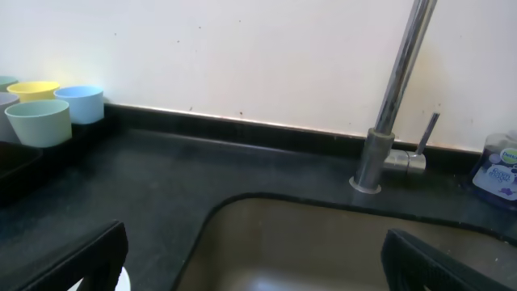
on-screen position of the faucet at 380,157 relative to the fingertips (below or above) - above
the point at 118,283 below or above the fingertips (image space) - below
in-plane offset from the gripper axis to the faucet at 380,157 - right 17.2 cm, then down 11.8 cm
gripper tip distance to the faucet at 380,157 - 33.2 cm
